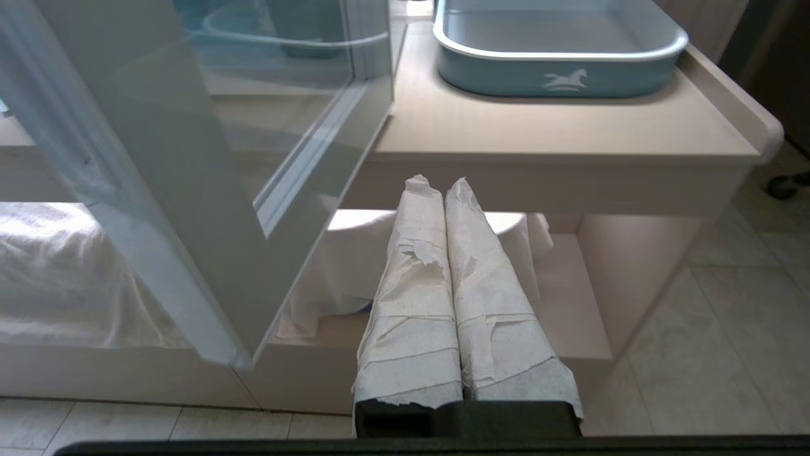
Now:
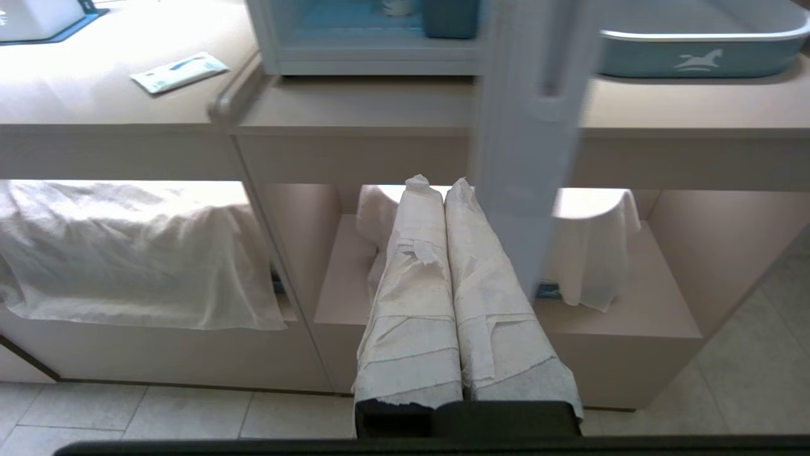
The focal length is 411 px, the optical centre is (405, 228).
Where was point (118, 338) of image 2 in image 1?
[28, 356]
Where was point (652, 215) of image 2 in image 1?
[580, 229]
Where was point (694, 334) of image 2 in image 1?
[606, 353]
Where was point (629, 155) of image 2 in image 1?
[484, 180]
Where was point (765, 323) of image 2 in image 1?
[707, 335]
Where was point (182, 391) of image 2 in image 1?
[110, 406]
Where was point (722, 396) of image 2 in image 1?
[656, 411]
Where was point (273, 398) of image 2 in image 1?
[201, 414]
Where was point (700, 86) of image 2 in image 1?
[568, 106]
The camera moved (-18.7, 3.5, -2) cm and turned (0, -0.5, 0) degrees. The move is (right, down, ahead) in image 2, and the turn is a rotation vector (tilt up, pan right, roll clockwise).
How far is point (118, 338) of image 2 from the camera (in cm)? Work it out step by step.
Match in image 1: (28, 356)
Lens distortion: small
Without the rotation = (28, 356) rotated by (0, 0.5, 0) degrees = (35, 355)
Disparity in x = 35 - 118 = -83 px
Pixels from centre = 35 - 405 = -370 px
Depth = (focal length * move right - pixels from centre * move ahead) / disparity = (411 * (-18.7) - (-370) * (-2)) / (-83) = (-7685.7 - 740) / (-83) = -8425.7 / (-83) = 101.5 cm
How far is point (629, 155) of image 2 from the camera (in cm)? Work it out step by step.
Match in image 1: (484, 180)
Lens distortion: small
Without the rotation = (484, 180) rotated by (0, 0.5, 0) degrees = (488, 180)
Disparity in x = 488 - 629 = -141 px
Pixels from centre = 488 - 405 = 83 px
Depth = (focal length * move right - pixels from centre * move ahead) / disparity = (411 * (-18.7) - 83 * (-2)) / (-141) = (-7685.7 - (-166)) / (-141) = -7519.7 / (-141) = 53.3 cm
